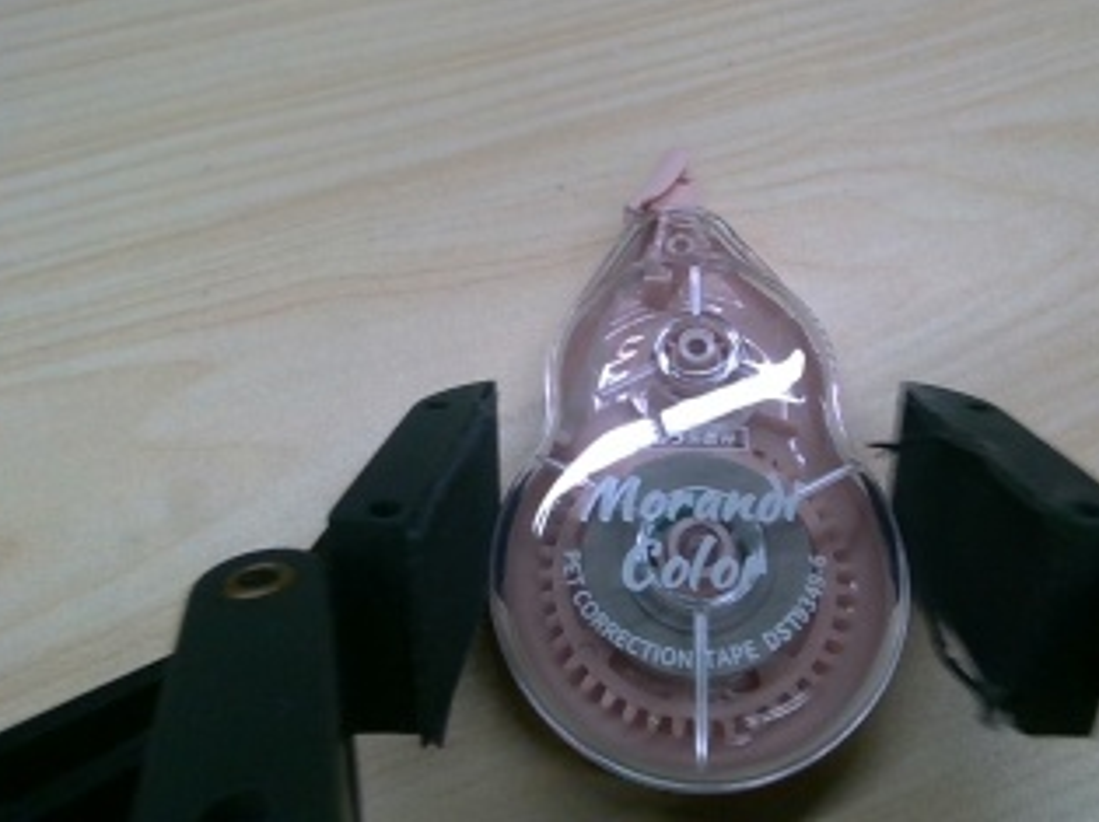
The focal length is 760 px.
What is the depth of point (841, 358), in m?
0.122
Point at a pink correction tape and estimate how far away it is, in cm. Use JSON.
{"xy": [698, 603], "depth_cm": 7.5}
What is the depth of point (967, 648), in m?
0.079
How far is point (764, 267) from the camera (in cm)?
10.2
